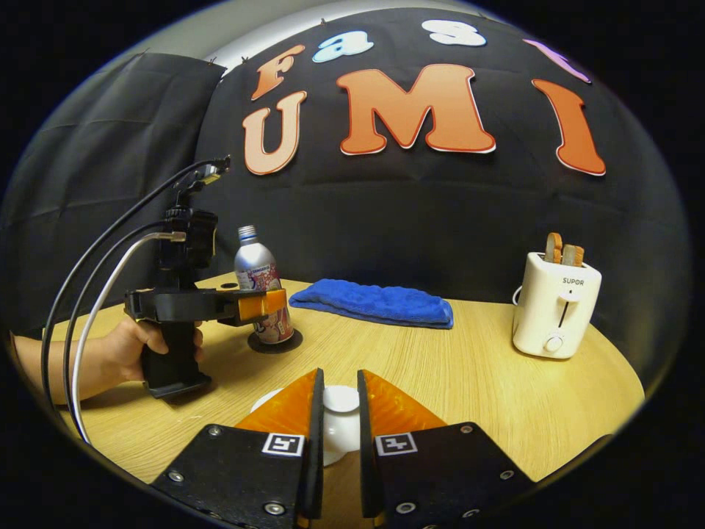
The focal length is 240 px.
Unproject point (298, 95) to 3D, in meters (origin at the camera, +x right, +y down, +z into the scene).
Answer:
(-0.158, -0.610, 0.545)

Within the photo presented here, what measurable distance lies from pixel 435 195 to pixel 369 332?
351 mm

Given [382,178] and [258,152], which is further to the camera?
[258,152]

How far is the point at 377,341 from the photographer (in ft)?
1.206

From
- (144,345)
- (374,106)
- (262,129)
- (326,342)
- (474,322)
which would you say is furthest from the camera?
(262,129)

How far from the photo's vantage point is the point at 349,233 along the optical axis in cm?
59.0

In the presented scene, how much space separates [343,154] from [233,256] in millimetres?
581

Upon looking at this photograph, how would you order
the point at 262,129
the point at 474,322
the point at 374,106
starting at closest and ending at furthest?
the point at 474,322 → the point at 374,106 → the point at 262,129

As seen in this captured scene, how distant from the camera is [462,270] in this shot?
0.495 m

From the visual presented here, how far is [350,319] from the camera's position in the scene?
45.4 cm

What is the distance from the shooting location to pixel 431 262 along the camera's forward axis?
0.523m

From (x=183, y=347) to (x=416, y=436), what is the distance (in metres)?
0.224

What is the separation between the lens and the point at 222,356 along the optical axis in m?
0.289

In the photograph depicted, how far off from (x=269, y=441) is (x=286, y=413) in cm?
3.0

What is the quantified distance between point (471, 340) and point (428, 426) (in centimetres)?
32.9

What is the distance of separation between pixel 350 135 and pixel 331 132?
0.061 m

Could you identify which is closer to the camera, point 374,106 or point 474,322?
point 474,322

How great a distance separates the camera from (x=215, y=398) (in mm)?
196

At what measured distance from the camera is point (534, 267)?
278 mm

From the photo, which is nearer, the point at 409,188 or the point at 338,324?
the point at 338,324

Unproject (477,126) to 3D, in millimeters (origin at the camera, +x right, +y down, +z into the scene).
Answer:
(275, -338, 366)

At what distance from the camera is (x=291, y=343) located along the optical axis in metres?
0.349

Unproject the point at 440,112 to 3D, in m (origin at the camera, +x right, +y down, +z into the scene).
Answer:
(0.204, -0.389, 0.395)
